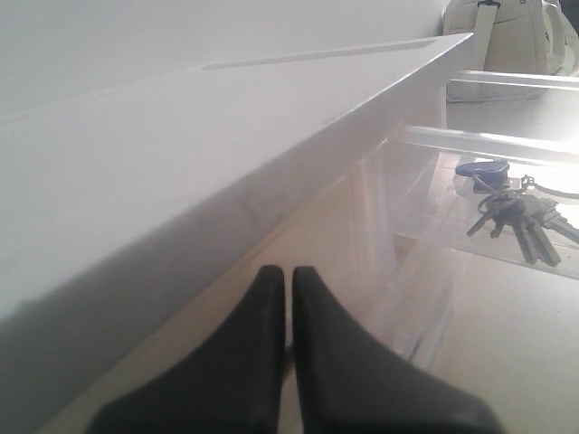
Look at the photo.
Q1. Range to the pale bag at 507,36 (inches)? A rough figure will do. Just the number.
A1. 39

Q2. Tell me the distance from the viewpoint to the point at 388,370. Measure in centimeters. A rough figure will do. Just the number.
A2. 6

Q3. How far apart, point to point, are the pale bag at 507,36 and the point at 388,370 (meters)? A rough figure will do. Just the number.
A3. 1.12

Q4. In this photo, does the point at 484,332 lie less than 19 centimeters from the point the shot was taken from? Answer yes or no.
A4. No

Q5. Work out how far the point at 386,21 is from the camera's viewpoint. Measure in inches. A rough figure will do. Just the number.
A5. 30

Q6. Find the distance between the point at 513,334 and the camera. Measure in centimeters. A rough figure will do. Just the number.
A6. 37

